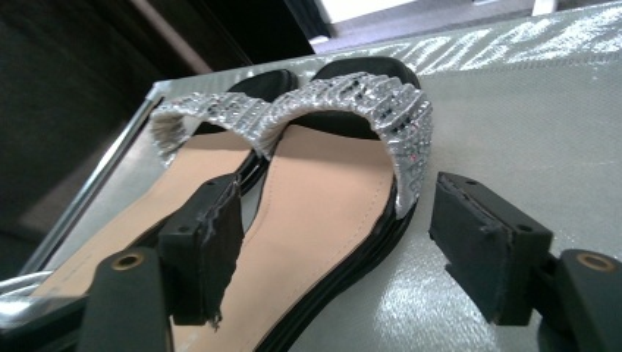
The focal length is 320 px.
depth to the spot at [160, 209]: 192 millimetres
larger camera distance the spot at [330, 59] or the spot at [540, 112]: The spot at [330, 59]
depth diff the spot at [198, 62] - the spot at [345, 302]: 1266 millimetres
